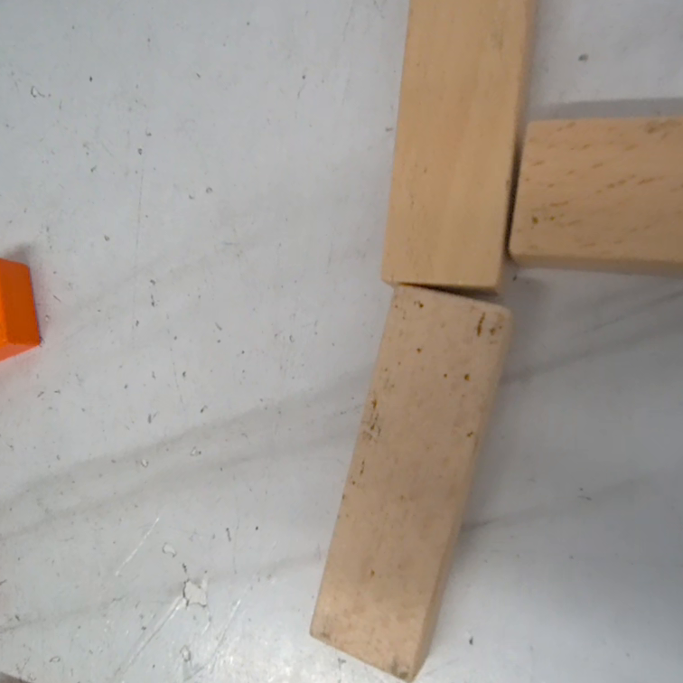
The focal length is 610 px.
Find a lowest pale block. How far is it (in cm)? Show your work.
Location: (407, 479)
Opposite edges: (365, 663), (457, 295)
Apparent size = √((457 − 365)² + (663 − 295)²) = 379 px
Actual size ≈ 8.9 cm
Depth = focal length × actual size ÷ apparent size = 610 × 8.9 ÷ 379 = 14.3 cm
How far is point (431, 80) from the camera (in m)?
0.150
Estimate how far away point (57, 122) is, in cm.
21.8
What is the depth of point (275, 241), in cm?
18.2
